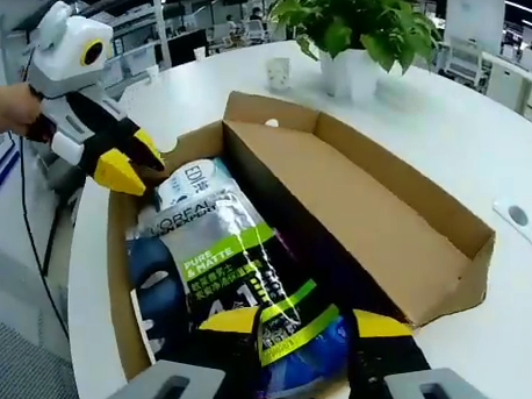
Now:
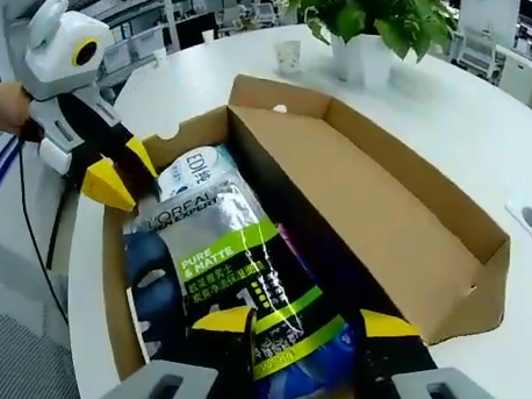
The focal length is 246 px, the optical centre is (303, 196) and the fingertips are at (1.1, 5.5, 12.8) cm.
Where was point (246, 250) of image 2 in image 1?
[244, 251]
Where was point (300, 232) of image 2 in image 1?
[294, 233]
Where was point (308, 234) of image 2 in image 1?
[303, 235]
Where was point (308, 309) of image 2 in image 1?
[304, 301]
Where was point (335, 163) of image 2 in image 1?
[325, 172]
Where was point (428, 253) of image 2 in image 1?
[415, 249]
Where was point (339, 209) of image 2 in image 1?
[330, 212]
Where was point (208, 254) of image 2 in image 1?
[209, 255]
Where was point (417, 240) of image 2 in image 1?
[405, 238]
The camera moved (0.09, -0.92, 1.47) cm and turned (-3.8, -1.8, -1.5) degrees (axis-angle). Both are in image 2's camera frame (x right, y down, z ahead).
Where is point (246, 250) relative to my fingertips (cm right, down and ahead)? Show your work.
Match in image 1: (244, 251)
Lens distortion: small
Corrected for the turn = (244, 251) rotated by (3.8, 1.8, 1.5) degrees = (252, 232)
Shift in y = 232 − 250 = -18 px
Pixels from centre = 232 − 196 = 36 px
Depth = (focal length × move down − pixels from centre × move ahead) / shift = (246 × (-0.92) − 36 × 1.47) / (-18) = (-226.32 − 52.92) / (-18) = -279.24 / (-18) = 15.5 cm
Right of the camera = (x − centre x) × depth / focal length = (246 − 303) × 15.5 / 246 = -3.6 cm
Down from the camera = (y − centre y) × depth / focal length = (250 − 196) × 15.5 / 246 = 3.4 cm
Offset = (right, down, depth) − fingertips = (-3.6, 3.4, 15.5) − (1.1, 5.5, 12.8) = (-4.7, -2.1, 2.7) cm
Between the fingers? no
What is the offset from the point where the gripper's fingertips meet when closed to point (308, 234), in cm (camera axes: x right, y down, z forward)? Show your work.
Match in image 1: (303, 235)
Lens distortion: small
Corrected for the turn = (303, 235) rotated by (3.8, 1.8, 1.5) degrees = (310, 219)
Shift in y = 219 − 234 = -15 px
Pixels from centre = 219 − 196 = 23 px
Depth = (focal length × move down − pixels from centre × move ahead) / shift = (246 × (-0.92) − 23 × 1.47) / (-15) = (-226.32 − 33.81) / (-15) = -260.13 / (-15) = 17.3 cm
Right of the camera = (x − centre x) × depth / focal length = (308 − 303) × 17.3 / 246 = 0.4 cm
Down from the camera = (y − centre y) × depth / focal length = (234 − 196) × 17.3 / 246 = 2.7 cm
Offset = (right, down, depth) − fingertips = (0.4, 2.7, 17.3) − (1.1, 5.5, 12.8) = (-0.7, -2.8, 4.5) cm
Between the fingers? no
